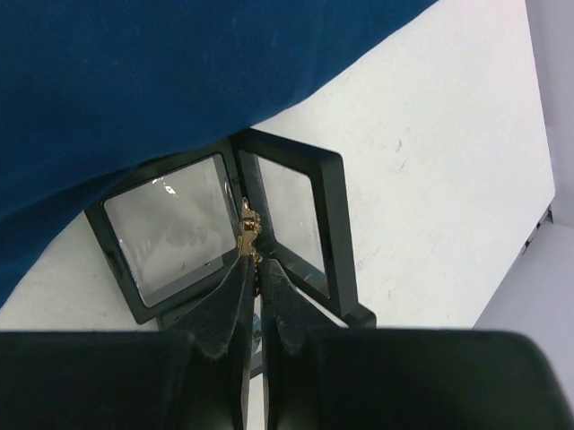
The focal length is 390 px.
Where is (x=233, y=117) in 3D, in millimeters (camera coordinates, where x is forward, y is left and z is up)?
(163, 23, 41)

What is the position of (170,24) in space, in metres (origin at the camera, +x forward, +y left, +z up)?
(0.150, 0.046, 0.075)

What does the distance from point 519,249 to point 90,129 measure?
470mm

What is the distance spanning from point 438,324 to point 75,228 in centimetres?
34.4

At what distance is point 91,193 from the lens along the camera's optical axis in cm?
13.8

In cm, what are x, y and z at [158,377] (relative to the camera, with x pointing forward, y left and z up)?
(3.7, 1.3, -1.6)

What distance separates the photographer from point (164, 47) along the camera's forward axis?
15.1cm

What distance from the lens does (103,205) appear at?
0.150m

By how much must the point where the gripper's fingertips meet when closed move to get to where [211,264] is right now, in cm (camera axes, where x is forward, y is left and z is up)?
(4.9, 2.7, -0.7)

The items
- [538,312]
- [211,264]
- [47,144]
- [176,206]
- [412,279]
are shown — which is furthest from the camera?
[538,312]

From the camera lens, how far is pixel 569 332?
45.9 centimetres

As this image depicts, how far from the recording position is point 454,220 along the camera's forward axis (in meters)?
0.344

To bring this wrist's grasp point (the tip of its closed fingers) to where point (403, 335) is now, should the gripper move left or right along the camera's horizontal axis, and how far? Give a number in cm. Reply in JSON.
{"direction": "right", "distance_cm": 2.2}

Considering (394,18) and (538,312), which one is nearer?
(394,18)

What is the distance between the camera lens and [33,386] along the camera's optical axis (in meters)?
0.030

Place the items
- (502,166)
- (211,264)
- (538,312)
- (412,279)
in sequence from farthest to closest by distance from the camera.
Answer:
(538,312), (502,166), (412,279), (211,264)

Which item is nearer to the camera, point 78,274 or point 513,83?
point 78,274

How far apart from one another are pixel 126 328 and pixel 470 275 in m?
0.338

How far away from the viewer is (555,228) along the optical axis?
53.3 centimetres

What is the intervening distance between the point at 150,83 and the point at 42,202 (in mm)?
61

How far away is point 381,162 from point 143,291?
17.0cm

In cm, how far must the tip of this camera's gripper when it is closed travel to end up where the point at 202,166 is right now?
5.6

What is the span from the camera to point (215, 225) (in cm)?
19.2

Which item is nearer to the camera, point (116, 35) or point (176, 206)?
point (116, 35)

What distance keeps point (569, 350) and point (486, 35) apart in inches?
14.33

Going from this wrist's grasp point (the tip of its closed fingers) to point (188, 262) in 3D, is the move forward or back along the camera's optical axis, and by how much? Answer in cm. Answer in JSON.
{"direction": "forward", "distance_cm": 4.0}

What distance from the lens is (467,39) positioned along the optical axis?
28.0 centimetres
